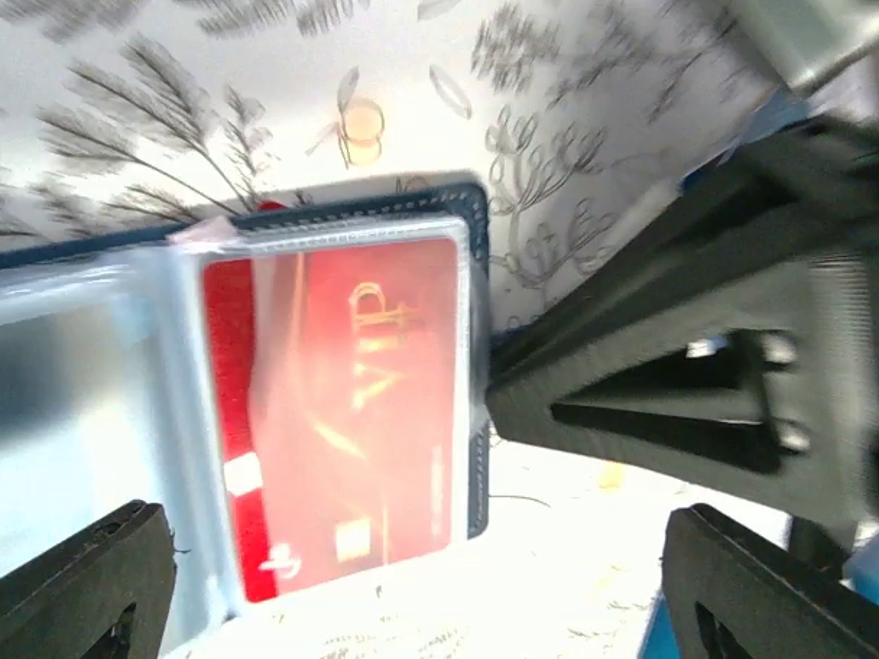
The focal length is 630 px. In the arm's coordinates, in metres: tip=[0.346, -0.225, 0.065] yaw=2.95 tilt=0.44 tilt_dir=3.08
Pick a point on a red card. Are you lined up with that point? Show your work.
Red card: pixel (336, 414)
Going straight down, the gripper lands at: (324, 394)
Gap right in the picture ≈ 0.003 m
Gap up in the picture ≈ -0.006 m
Picture right, in the arm's axes = (cos(yaw), sin(yaw)) = (cos(2.95), sin(2.95)) = (-0.982, 0.190)
Picture up, in the arm's axes = (-sin(yaw), cos(yaw)) = (-0.190, -0.982)
Move = gap right × picture right + gap up × picture up = 0.003 × (-0.982, 0.190) + (-0.006) × (-0.190, -0.982) = (-0.002, 0.006) m
Goal = tip + move = (0.346, -0.225) + (-0.002, 0.006) = (0.344, -0.219) m
Length of the move = √((-0.002)² + 0.006²) = 0.006 m
Lined up (within 0.02 m)? 0.006 < 0.02, so yes
